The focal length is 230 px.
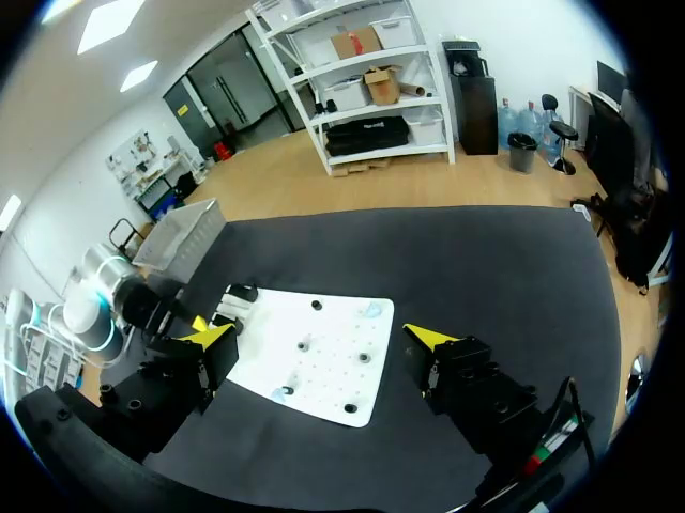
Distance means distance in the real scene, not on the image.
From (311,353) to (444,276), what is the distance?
197mm

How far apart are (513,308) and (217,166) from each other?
5.192 metres

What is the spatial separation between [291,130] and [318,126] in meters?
1.952

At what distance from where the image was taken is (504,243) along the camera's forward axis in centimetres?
25.6

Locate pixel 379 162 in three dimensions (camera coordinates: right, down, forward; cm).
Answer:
(45.0, -75.8, 184.8)

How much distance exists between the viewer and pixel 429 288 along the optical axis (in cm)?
26.7

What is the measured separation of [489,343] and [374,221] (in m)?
0.267

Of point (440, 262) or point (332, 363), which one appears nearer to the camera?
point (332, 363)

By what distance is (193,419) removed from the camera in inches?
9.31

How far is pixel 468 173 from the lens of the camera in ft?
4.723

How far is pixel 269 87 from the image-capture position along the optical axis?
2.906m

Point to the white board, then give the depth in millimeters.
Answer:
[321, 369], 244 millimeters

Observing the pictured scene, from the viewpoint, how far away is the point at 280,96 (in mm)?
3105

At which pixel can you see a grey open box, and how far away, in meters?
(192,228), 0.475 meters

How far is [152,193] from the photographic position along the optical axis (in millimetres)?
3118

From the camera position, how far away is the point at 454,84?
1318 millimetres

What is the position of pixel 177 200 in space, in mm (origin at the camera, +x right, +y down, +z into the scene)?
(-2629, -861, 3262)

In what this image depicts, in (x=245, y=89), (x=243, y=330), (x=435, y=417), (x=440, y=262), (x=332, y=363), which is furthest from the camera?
(x=245, y=89)
